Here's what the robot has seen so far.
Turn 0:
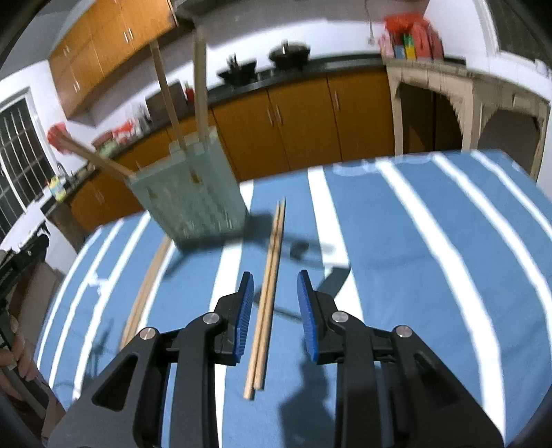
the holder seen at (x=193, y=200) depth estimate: 25 cm
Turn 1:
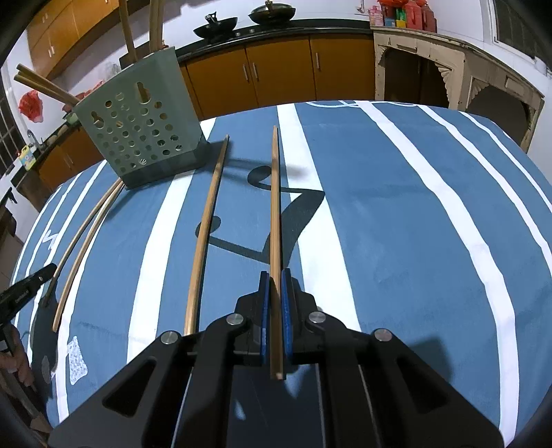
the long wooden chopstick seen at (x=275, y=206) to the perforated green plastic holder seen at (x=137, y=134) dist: 17 cm
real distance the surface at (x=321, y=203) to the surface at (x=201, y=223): 10 cm
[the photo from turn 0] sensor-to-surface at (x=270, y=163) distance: 148 cm
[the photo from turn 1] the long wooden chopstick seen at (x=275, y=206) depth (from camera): 17 cm
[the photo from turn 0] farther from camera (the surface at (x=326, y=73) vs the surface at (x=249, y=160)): the surface at (x=249, y=160)
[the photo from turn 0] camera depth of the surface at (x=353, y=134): 129 cm
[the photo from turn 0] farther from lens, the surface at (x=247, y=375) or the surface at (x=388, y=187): the surface at (x=388, y=187)
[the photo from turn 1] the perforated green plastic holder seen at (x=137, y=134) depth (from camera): 18 cm
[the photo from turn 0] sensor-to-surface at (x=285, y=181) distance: 38 cm
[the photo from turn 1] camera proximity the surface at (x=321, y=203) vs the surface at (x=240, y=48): the surface at (x=321, y=203)
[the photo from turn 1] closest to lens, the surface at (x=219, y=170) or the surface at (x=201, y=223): the surface at (x=201, y=223)
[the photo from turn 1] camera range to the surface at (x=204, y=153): 23 cm
